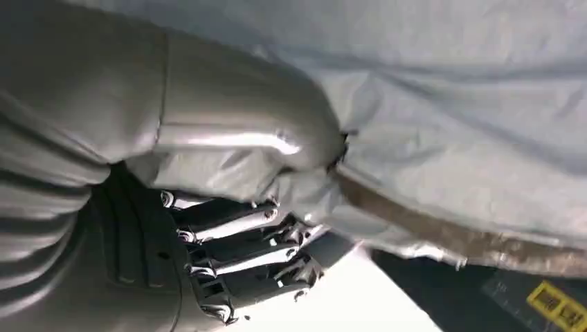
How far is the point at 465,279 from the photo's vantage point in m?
0.317

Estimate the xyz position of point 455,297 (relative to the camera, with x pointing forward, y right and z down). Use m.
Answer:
(0.313, 0.171, 0.137)

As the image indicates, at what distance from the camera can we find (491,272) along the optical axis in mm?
307

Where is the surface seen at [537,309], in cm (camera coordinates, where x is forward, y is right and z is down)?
(27.8, 22.8, 13.2)

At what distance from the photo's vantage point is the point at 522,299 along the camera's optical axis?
286 millimetres

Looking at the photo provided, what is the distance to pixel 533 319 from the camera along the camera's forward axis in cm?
27.6

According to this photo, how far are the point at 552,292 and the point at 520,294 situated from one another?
2.5 cm

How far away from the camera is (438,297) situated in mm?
321

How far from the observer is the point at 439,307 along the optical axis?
316 millimetres

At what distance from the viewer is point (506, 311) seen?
288 millimetres

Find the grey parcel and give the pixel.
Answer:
(450, 103)

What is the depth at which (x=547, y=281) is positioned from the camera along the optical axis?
0.928 feet
